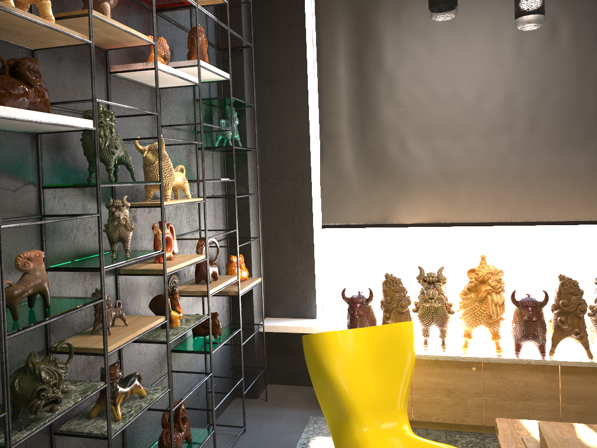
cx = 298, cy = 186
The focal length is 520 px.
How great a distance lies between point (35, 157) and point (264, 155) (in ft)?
7.70

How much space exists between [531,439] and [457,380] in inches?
28.3

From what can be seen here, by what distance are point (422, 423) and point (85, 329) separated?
2.32 meters

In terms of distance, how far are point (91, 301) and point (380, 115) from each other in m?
2.69

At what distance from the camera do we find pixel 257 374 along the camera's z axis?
13.3 ft

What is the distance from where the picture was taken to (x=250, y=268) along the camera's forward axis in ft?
13.2

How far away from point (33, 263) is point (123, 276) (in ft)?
2.70

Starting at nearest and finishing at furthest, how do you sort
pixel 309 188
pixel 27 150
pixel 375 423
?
pixel 27 150 → pixel 375 423 → pixel 309 188

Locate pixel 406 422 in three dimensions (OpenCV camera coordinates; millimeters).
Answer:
(577, 1259, 2751)

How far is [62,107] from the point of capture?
2.24 metres

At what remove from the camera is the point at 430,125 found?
13.0 feet

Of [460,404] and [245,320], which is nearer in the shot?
[460,404]

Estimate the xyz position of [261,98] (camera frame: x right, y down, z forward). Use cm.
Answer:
(-31, -73, 427)

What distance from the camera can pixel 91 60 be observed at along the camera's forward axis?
2.01 meters

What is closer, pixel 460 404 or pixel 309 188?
pixel 460 404

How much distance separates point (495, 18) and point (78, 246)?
10.7 feet

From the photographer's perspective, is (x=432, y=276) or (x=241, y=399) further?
(x=241, y=399)

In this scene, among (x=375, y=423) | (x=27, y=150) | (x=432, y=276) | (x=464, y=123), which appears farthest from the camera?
(x=464, y=123)

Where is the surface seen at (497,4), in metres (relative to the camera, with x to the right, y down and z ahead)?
(1.47, -1.35, 3.83)

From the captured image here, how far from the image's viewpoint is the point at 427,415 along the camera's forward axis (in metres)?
3.42

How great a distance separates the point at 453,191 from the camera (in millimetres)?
3925

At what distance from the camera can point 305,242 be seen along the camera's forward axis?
4217 millimetres

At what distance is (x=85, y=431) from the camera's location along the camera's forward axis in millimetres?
2093
